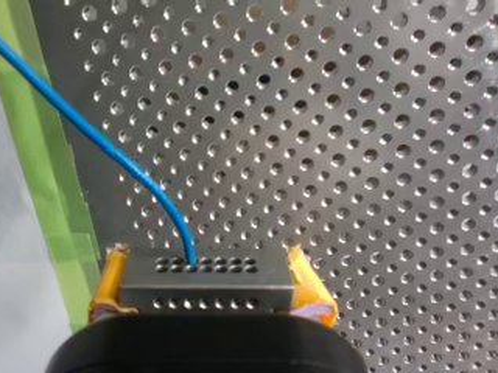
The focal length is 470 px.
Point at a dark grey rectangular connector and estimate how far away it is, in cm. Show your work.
Position in the image: (238, 282)
Edges: (123, 280), (291, 280)
Apparent span = 291 - 123 = 168 px
Physical span ≈ 4.0 cm
Depth = focal length · physical span / apparent span = 470 · 4.0 / 168 = 11.2 cm
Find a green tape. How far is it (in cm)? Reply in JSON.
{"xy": [33, 117], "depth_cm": 33.2}
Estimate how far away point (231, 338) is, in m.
0.079
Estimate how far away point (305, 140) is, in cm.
31.2
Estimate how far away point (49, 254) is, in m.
0.387
